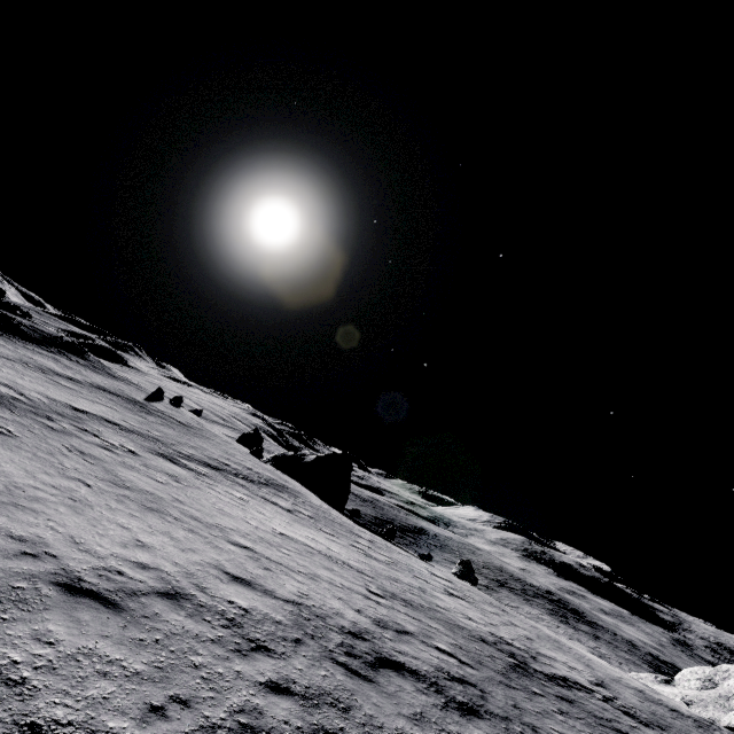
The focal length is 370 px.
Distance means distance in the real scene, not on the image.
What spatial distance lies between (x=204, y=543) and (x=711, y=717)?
1574 inches

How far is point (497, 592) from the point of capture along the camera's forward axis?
2391 inches

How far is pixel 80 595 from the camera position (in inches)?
256

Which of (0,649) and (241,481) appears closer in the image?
(0,649)

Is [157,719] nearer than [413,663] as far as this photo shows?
Yes

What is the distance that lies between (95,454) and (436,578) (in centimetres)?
1957

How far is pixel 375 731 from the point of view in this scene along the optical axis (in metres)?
6.77

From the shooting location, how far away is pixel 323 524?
2266 cm

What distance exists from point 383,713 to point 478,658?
7.42m

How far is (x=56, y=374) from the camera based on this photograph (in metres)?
30.2

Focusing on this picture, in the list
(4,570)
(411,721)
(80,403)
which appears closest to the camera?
(4,570)

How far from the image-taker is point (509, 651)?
15.4 m

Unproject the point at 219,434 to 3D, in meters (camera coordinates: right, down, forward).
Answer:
(-18.69, 8.51, 46.53)

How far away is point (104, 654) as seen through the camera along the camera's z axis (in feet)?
18.2

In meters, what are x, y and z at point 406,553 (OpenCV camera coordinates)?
(2.92, 13.73, 27.05)

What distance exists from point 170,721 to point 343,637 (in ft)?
18.8

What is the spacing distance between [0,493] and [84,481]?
3187mm

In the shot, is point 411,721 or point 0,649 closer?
point 0,649

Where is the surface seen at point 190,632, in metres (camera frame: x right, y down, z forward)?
(-3.35, 5.05, 6.98)

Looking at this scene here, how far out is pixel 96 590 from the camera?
6867 mm

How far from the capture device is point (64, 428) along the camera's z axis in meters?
16.3

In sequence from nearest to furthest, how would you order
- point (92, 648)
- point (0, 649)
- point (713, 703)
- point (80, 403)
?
point (0, 649) → point (92, 648) → point (80, 403) → point (713, 703)

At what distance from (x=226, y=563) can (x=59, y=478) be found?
558 cm
